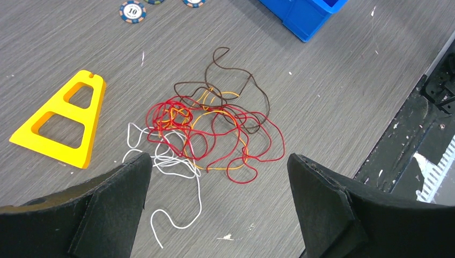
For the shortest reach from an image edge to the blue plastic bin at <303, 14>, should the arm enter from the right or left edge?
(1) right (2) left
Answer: (1) right
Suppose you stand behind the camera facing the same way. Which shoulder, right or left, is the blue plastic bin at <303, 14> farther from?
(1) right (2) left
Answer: (2) left
